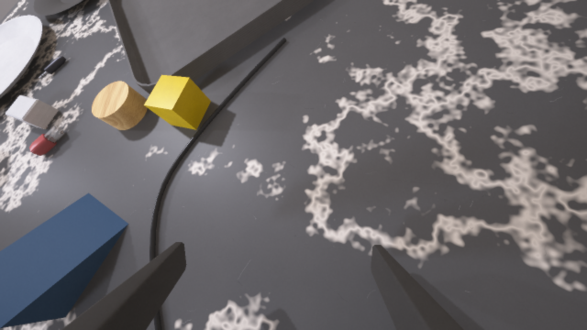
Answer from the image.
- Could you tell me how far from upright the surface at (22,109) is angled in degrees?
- approximately 89°
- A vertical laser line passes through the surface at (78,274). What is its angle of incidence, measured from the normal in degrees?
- approximately 90°
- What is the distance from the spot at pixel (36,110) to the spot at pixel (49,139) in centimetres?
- approximately 4.8 cm
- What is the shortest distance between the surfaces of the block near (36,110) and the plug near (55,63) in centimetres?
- approximately 5.2 cm
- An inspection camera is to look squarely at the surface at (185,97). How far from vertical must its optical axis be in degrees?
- approximately 89°
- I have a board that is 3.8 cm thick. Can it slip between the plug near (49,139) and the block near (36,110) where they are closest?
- nope
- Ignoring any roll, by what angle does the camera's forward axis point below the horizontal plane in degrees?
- approximately 63°
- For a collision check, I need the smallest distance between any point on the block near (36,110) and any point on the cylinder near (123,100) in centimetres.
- approximately 10.0 cm
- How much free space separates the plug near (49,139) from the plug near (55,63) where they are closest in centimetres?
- approximately 12.7 cm
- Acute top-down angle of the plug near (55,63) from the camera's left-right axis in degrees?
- approximately 46°
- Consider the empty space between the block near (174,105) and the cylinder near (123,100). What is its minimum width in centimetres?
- approximately 4.2 cm
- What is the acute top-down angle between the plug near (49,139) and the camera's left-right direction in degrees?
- approximately 44°
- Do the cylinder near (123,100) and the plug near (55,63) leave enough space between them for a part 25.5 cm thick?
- nope
